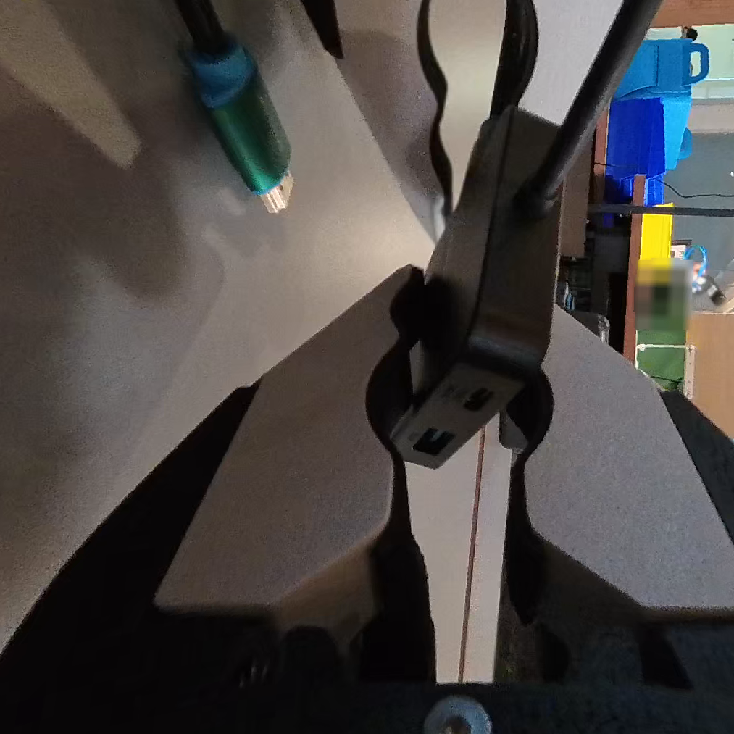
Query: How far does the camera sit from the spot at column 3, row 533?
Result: About 4.2 inches
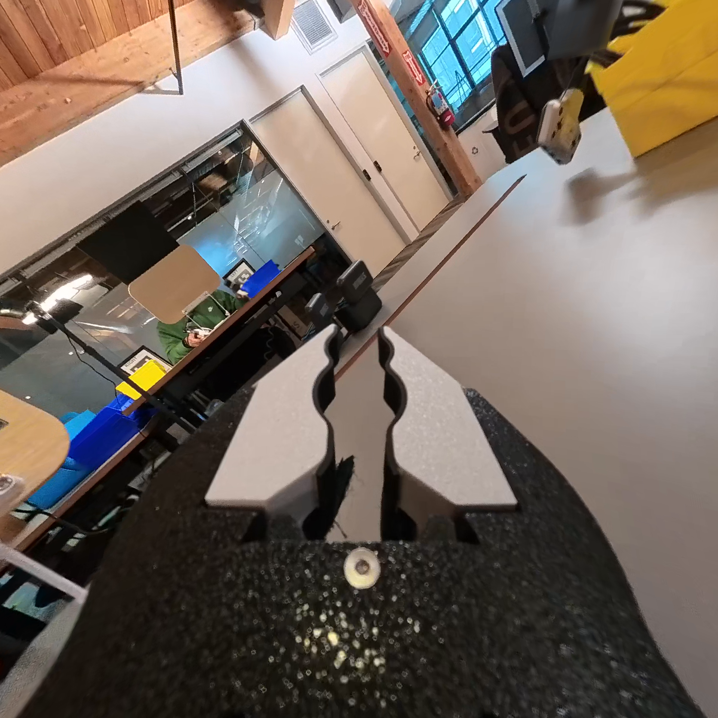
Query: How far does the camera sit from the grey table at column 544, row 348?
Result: About 8.1 inches
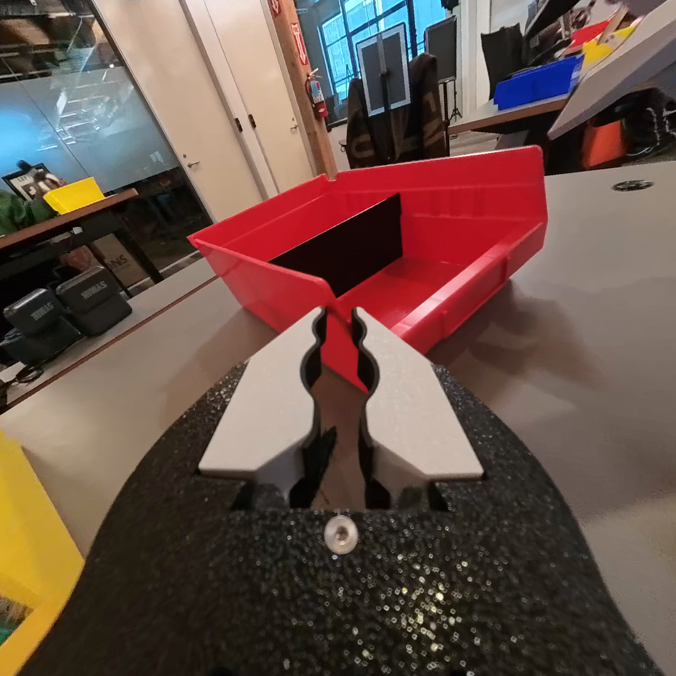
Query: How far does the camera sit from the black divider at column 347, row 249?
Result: About 11.7 inches
